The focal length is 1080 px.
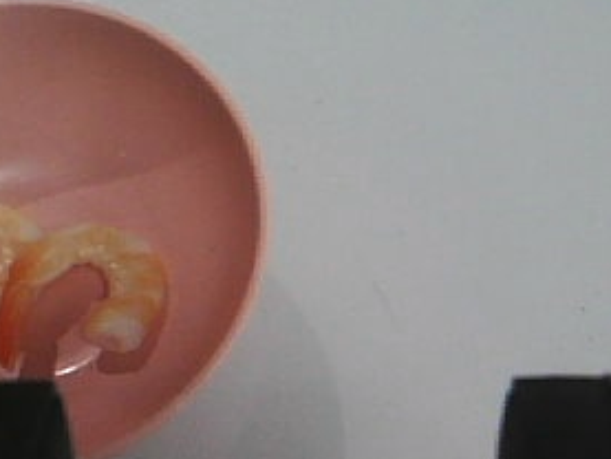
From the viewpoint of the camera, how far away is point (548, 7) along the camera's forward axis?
1.256 feet

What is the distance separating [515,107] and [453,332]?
0.083m

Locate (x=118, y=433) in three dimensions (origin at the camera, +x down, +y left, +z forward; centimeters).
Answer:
(4.9, 4.5, 26.4)

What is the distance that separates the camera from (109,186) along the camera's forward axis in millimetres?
328

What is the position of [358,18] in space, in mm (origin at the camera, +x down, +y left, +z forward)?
(-73, -18, 376)

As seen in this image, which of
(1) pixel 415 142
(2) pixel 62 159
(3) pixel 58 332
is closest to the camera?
(3) pixel 58 332

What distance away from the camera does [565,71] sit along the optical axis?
0.373m

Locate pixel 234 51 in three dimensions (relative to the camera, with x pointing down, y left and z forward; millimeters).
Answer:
(-61, 24, 367)

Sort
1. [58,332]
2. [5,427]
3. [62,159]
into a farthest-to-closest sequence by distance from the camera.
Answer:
[62,159] → [58,332] → [5,427]

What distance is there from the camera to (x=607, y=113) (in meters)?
0.368

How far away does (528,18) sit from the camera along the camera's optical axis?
0.381 m

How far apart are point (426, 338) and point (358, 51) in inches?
4.04

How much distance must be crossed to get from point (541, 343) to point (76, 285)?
0.141 meters

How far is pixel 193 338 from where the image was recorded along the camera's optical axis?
29.1 centimetres

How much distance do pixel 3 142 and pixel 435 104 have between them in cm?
14.2

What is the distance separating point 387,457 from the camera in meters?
0.320

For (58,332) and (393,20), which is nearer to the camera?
(58,332)

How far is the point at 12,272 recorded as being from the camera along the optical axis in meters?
0.312

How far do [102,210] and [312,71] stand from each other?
0.089 m

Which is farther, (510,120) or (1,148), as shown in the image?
(510,120)

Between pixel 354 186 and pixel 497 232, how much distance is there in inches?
1.87

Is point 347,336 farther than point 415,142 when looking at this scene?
No

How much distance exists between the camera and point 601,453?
0.327 feet
